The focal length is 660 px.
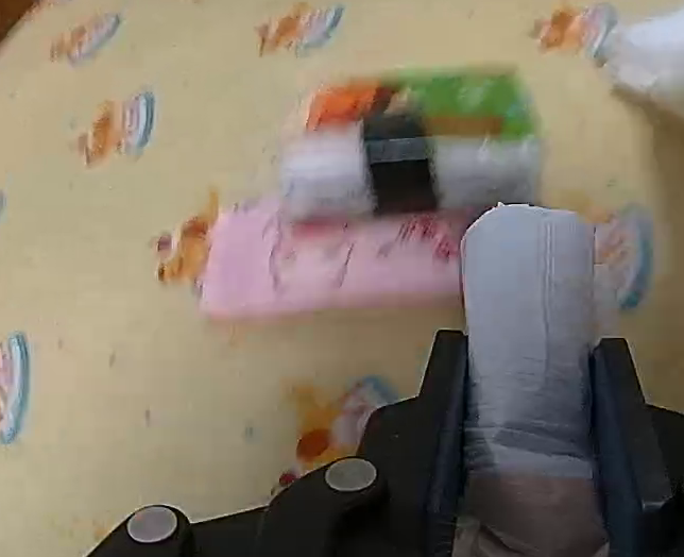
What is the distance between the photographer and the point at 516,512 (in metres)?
0.094

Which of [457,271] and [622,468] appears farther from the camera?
[457,271]

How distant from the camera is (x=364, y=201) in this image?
0.573 ft

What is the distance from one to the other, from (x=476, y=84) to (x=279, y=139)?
0.077m

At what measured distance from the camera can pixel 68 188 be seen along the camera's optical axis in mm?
234

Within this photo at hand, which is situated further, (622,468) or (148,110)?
(148,110)

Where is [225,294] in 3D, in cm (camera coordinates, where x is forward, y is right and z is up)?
(18.6, -3.3, -0.5)

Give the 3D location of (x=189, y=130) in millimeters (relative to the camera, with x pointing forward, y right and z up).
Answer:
(241, -60, 53)

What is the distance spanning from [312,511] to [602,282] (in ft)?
0.399

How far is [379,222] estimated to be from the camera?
0.601 feet

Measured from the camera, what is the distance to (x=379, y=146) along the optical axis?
166 mm

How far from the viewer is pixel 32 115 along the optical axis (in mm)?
270

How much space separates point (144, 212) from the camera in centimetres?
21.9

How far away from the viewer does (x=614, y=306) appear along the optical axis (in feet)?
0.539

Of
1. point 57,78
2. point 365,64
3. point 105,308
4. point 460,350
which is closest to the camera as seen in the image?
point 460,350

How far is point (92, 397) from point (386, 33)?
0.180 m

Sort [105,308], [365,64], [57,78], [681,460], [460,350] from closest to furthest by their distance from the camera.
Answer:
[681,460], [460,350], [105,308], [365,64], [57,78]

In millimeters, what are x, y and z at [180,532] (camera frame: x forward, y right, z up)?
(77, -22, -32)

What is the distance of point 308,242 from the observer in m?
0.184

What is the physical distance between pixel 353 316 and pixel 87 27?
234 mm

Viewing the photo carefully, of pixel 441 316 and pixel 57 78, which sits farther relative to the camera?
pixel 57 78

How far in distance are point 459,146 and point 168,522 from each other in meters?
0.119
